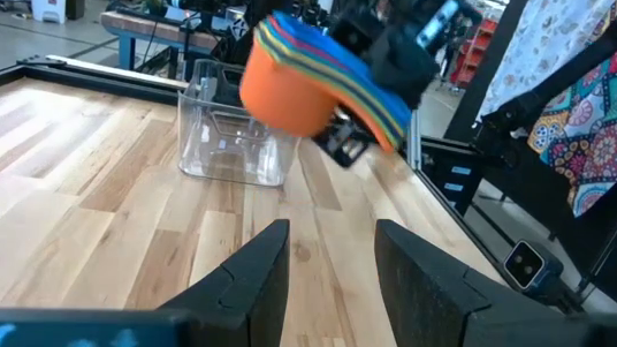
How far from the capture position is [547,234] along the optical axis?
9.414 feet

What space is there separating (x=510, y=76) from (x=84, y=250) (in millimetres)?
2995

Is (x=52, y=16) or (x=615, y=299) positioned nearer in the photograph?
(x=615, y=299)

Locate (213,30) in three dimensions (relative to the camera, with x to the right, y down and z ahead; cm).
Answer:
(-45.0, -67.6, 175.4)

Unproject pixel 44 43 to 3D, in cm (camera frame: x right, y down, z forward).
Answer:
(-284.8, -140.2, 393.7)

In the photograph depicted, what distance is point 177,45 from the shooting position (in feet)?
5.433

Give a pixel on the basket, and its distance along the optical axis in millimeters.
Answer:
(230, 126), 474 millimeters

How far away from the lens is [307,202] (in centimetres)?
50.5

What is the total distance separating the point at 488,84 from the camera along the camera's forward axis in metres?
2.963

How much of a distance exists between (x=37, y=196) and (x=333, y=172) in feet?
1.317

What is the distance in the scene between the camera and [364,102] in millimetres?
276

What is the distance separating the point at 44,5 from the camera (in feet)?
15.350

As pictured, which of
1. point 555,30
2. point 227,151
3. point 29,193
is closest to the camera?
point 29,193

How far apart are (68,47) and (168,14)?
301.3 centimetres

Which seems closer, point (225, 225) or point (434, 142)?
point (225, 225)

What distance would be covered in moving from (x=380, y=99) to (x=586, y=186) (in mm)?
2528

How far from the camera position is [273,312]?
7.7 centimetres

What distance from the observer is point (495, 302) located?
2.42 inches
